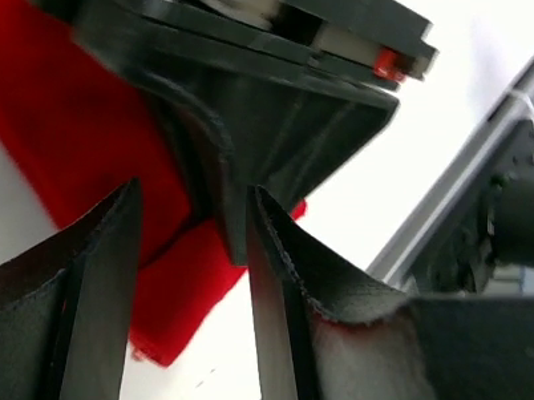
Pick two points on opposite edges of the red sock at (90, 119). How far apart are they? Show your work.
Real span: about 4.8 cm
Edge pixels: (12, 159), (140, 94)
Span in pixels = sqrt((140 - 12)^2 + (159 - 94)^2) = 144 px
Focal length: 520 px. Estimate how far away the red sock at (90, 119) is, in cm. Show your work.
Distance = focal length * real span / span in pixels = 520 * 4.8 / 144 = 17.3 cm
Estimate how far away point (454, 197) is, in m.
0.352
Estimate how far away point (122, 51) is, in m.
0.094
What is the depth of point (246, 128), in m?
0.143
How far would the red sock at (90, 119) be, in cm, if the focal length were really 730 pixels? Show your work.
Distance = focal length * real span / span in pixels = 730 * 4.8 / 144 = 24.3 cm
